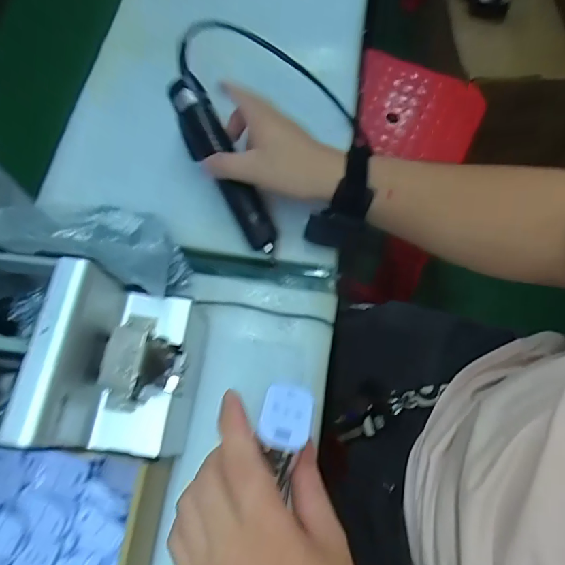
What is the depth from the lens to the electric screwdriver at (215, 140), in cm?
43.7
